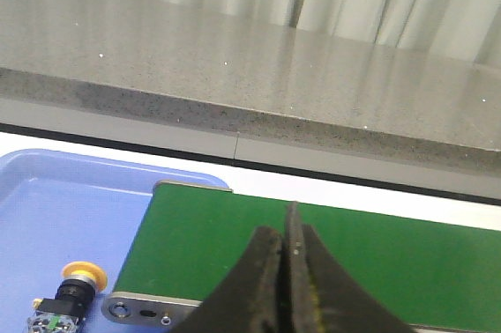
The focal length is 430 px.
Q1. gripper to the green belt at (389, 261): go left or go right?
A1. right

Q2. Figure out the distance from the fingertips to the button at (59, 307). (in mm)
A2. About 289 millimetres from the button at (59, 307).

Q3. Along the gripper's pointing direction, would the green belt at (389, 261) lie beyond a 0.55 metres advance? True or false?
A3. False

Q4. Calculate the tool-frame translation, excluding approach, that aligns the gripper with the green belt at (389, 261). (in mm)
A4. Move 101 millimetres to the right and 158 millimetres down.

